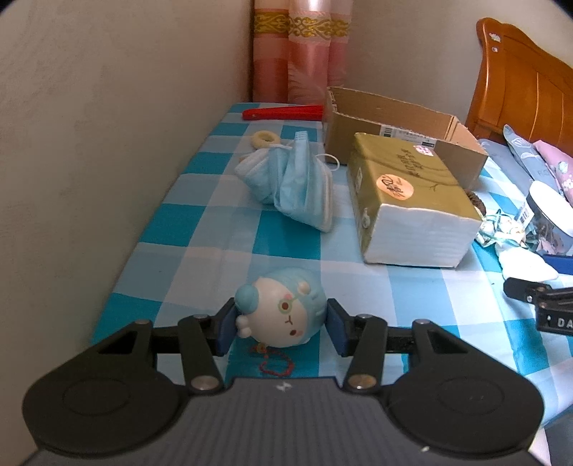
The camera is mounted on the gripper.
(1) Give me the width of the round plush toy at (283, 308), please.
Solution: 4.5 cm
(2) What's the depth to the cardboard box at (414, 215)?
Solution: 17.4 cm
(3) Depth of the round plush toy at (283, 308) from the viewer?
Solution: 12.5 cm
